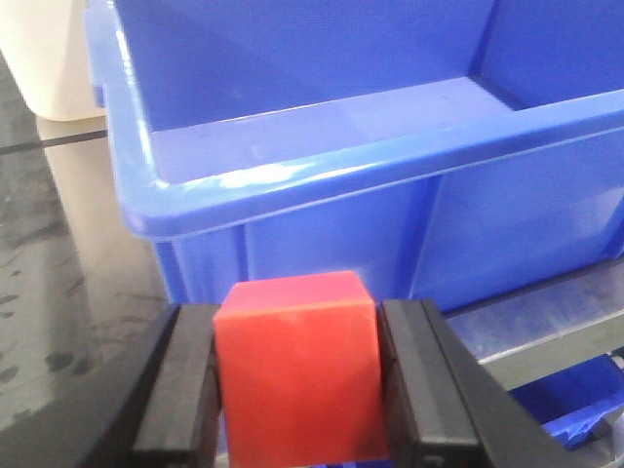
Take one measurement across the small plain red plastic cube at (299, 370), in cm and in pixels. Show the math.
True size ≈ 3.3 cm
Edges: (220, 378), (380, 363)
Size in the image = √((380 − 220)² + (378 − 363)²) = 161 px
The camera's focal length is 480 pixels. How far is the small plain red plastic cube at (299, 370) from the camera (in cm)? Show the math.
Distance = focal length × true size ÷ size in the image = 480 × 3.3 ÷ 161 = 9.8 cm
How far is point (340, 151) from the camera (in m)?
0.216
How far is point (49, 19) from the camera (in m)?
0.459
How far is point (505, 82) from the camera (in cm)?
59.5
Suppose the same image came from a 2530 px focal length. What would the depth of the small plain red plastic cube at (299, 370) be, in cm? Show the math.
Distance = focal length × true size ÷ size in the image = 2530 × 3.3 ÷ 161 = 51.9 cm
